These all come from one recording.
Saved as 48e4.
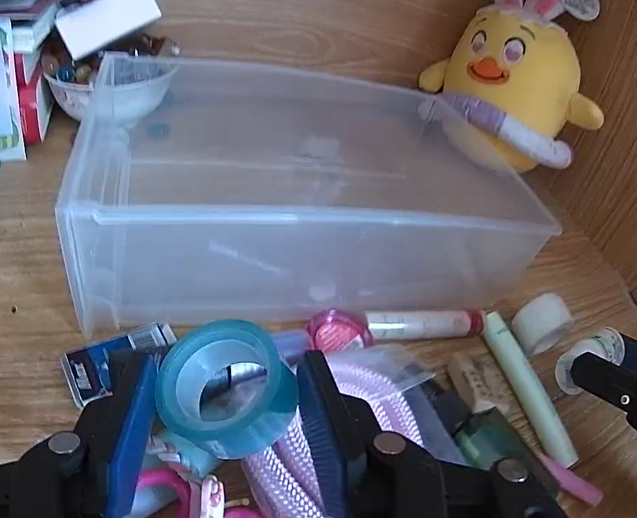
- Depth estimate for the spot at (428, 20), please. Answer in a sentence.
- Measured from the camera, the spot at (428, 20) is 16 inches away.
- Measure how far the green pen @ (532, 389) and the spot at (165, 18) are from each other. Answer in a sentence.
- A string stretched from the green pen @ (532, 389) to the spot at (165, 18) would measure 15 inches.
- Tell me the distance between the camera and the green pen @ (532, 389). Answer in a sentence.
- The camera sees the green pen @ (532, 389) at a depth of 8 inches.
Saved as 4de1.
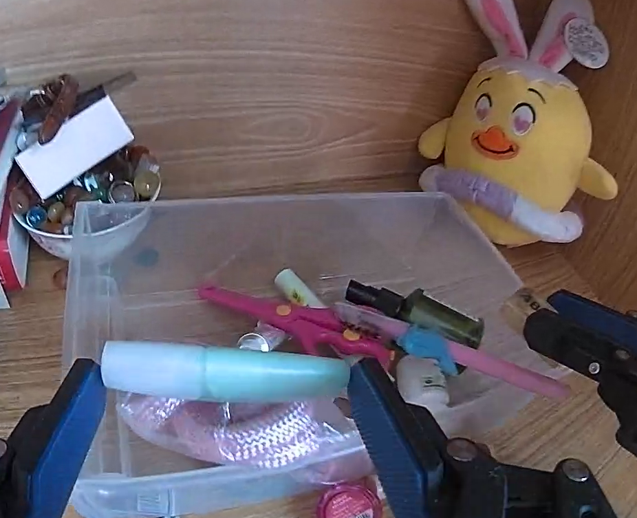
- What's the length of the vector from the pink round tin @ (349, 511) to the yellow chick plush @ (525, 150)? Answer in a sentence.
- The distance separating the pink round tin @ (349, 511) and the yellow chick plush @ (525, 150) is roughly 12 inches.
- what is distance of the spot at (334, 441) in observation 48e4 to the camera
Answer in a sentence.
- The camera sees the spot at (334, 441) in observation 48e4 at a depth of 3 inches.
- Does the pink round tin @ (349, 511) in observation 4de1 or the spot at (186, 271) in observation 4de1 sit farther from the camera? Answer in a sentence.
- Of the pink round tin @ (349, 511) in observation 4de1 and the spot at (186, 271) in observation 4de1, the camera is farther from the spot at (186, 271) in observation 4de1.
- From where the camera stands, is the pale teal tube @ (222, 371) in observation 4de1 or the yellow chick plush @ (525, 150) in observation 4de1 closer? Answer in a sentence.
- Checking the pale teal tube @ (222, 371) in observation 4de1 against the yellow chick plush @ (525, 150) in observation 4de1, the one with less depth is the pale teal tube.
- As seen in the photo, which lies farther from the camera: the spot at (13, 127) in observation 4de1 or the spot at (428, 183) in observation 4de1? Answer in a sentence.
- Of the spot at (13, 127) in observation 4de1 and the spot at (428, 183) in observation 4de1, the one farther from the camera is the spot at (428, 183) in observation 4de1.
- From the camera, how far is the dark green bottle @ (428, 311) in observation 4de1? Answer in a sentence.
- The distance between the lens and the dark green bottle @ (428, 311) in observation 4de1 is 10 inches.
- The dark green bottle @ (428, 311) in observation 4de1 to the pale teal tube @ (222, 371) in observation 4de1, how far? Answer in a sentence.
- The Euclidean distance from the dark green bottle @ (428, 311) in observation 4de1 to the pale teal tube @ (222, 371) in observation 4de1 measures 7 inches.
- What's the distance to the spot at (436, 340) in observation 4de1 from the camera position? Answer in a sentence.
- From where the picture was taken, the spot at (436, 340) in observation 4de1 is about 8 inches away.
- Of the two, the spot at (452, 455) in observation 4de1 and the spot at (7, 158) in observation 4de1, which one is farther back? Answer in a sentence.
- Depth comparison of the spot at (452, 455) in observation 4de1 and the spot at (7, 158) in observation 4de1: the farther is the spot at (7, 158) in observation 4de1.
